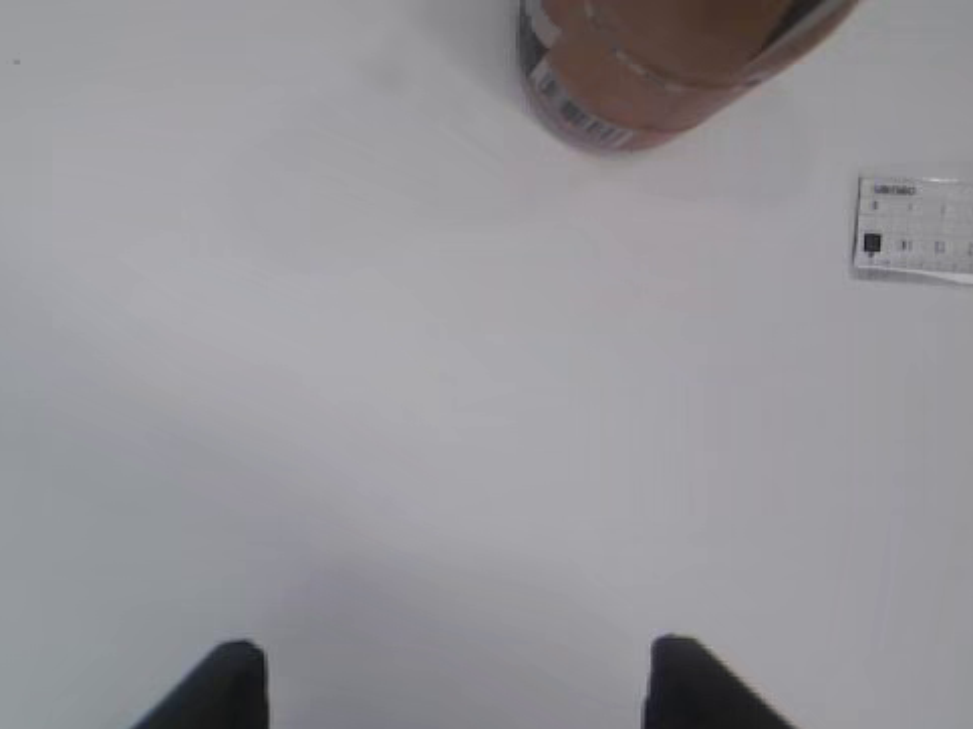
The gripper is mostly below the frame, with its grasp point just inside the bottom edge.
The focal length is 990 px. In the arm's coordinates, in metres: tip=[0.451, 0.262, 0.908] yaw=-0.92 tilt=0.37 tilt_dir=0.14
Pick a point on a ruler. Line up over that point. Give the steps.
Ruler: at (925, 230)
Going straight down, the gripper lands at: (351, 547)
Offset right in the image ~ 0.161 m
Offset up in the image ~ 0.086 m
Image right, in the arm's axes = (cos(yaw), sin(yaw)) = (cos(-0.92), sin(-0.92)) = (0.606, -0.796)
Image up, in the arm's axes = (-sin(yaw), cos(yaw)) = (0.796, 0.606)
Move = offset right * image right + offset up * image up = 0.161 * (0.606, -0.796) + 0.086 * (0.796, 0.606) = (0.166, -0.076) m
Goal = tip + move = (0.451, 0.262) + (0.166, -0.076) = (0.617, 0.186) m
Length of the move = sqrt(0.166**2 + (-0.076)**2) = 0.183 m
Lined up already (within 0.02 m)? 0.183 >= 0.02, so no
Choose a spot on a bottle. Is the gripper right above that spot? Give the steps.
Bottle: at (625, 75)
Going straight down, the gripper lands at: (351, 547)
Offset right in the image ~ 0.053 m
Offset up in the image ~ 0.106 m
Image right, in the arm's axes = (cos(yaw), sin(yaw)) = (cos(-0.92), sin(-0.92)) = (0.606, -0.796)
Image up, in the arm's axes = (-sin(yaw), cos(yaw)) = (0.796, 0.606)
Move = offset right * image right + offset up * image up = 0.053 * (0.606, -0.796) + 0.106 * (0.796, 0.606) = (0.116, 0.022) m
Goal = tip + move = (0.451, 0.262) + (0.116, 0.022) = (0.567, 0.284) m
Length of the move = sqrt(0.116**2 + 0.022**2) = 0.118 m
Lined up (within 0.02 m)? 0.118 >= 0.02, so no
